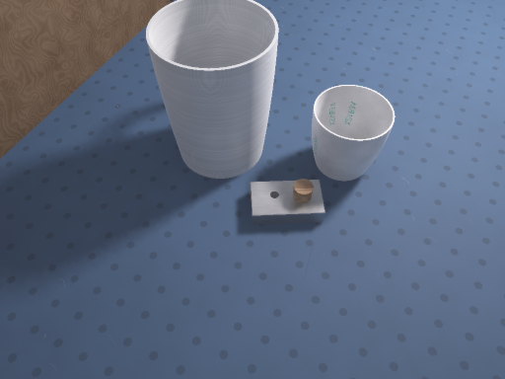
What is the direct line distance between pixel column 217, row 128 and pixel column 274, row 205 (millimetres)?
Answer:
79
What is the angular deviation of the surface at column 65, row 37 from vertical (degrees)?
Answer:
0
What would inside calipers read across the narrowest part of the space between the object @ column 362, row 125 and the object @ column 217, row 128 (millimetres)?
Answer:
36
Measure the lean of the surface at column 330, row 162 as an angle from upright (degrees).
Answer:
9
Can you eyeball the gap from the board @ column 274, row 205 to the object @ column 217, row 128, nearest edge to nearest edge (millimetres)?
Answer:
20
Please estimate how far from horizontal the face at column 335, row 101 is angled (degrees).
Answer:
87
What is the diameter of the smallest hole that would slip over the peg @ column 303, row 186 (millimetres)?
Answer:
16
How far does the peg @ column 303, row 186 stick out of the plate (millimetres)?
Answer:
13
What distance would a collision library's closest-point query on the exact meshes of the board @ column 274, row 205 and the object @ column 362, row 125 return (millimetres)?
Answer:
14
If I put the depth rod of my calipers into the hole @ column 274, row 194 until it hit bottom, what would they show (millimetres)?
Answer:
6
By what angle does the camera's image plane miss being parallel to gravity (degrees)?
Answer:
53
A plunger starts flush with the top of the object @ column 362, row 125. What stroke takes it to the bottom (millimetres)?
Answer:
59
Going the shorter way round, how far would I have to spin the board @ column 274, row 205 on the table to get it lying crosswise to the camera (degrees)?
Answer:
3
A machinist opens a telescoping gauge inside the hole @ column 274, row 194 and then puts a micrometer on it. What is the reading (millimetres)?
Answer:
7
